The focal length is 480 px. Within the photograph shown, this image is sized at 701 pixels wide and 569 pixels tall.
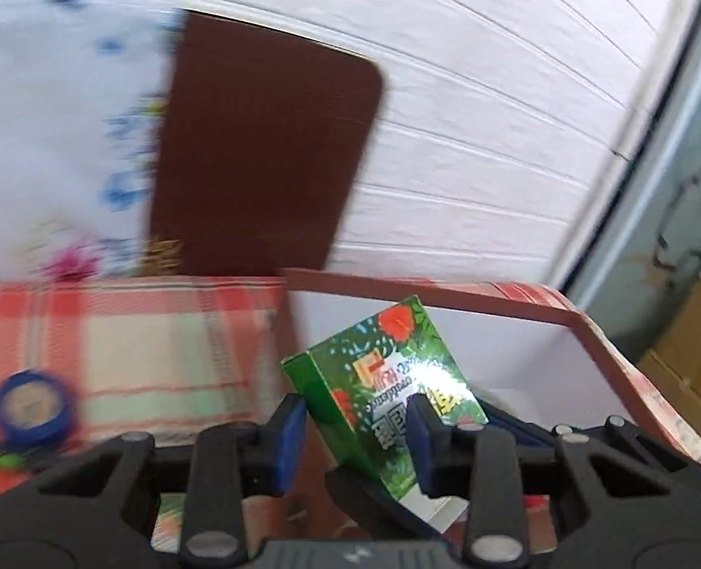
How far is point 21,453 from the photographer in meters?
0.219

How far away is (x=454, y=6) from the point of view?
0.424 meters

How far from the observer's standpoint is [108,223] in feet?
1.214

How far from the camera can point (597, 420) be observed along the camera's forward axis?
36.6 centimetres

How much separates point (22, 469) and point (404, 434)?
228 mm

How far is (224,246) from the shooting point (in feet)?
1.451

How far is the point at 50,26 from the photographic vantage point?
258 millimetres

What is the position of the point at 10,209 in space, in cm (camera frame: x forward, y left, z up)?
(31.5, 27.3, 6.2)

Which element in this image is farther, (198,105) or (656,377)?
(656,377)

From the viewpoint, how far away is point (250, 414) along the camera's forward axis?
1.073 feet

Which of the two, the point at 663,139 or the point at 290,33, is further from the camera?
the point at 663,139

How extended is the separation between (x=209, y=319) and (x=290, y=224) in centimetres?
13.1

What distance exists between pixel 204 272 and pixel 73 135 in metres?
0.183

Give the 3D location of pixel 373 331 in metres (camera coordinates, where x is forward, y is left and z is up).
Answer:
(0.147, -0.007, -0.014)

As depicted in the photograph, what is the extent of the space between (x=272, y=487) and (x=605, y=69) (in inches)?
27.86

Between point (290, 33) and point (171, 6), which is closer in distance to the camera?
point (171, 6)

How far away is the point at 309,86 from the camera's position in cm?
39.2

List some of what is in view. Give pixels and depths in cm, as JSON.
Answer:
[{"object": "brown board", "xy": [265, 149], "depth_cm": 40.7}, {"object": "plaid cloth", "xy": [123, 343], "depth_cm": 33.0}, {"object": "blue round lid", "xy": [32, 408], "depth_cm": 24.1}, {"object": "green carton", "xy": [394, 375], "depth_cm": 14.5}]
